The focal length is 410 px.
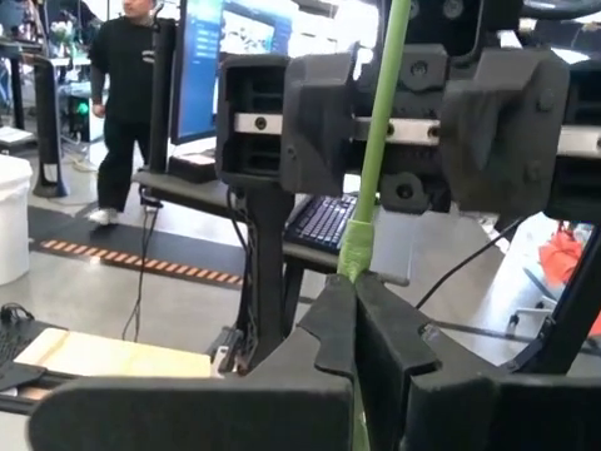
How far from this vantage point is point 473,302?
277.3 cm

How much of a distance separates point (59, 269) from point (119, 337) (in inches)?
27.91

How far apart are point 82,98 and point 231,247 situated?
2750 millimetres

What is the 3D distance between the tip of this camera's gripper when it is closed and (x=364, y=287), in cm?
1.5

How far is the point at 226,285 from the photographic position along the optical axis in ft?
8.045

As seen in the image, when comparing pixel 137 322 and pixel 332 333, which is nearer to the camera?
pixel 332 333

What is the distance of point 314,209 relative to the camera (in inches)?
46.01

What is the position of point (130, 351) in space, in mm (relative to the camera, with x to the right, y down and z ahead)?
(-289, 215, 695)

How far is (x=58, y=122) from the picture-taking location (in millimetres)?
3117

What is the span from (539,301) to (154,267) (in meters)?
2.721

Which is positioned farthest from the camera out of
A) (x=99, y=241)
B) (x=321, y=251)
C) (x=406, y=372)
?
(x=99, y=241)

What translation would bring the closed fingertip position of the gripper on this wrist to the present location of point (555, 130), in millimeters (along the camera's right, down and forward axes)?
(72, -52, 23)

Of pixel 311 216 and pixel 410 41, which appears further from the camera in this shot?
pixel 311 216

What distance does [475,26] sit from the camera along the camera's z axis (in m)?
0.171

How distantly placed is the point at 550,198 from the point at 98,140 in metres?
4.986

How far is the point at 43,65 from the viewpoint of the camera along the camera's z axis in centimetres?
290.2

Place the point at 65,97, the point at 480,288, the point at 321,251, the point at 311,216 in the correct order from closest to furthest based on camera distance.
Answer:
the point at 321,251 < the point at 311,216 < the point at 480,288 < the point at 65,97

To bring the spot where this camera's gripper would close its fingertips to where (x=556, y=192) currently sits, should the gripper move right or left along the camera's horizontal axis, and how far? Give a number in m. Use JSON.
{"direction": "right", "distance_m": 0.083}

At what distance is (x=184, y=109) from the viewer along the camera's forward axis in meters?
0.959

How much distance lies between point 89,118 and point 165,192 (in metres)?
3.970

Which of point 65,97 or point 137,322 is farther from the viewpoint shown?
point 65,97

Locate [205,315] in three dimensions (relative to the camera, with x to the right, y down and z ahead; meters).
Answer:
(-0.499, 0.474, 2.158)

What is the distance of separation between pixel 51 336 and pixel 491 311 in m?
2.675

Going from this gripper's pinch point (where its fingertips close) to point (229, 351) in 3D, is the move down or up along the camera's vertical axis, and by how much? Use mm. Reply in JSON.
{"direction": "down", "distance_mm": 199}

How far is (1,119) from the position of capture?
401.8 cm

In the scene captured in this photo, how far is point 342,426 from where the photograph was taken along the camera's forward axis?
0.117 feet

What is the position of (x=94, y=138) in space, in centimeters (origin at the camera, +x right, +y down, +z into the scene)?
(-223.7, -94.5, 447.2)
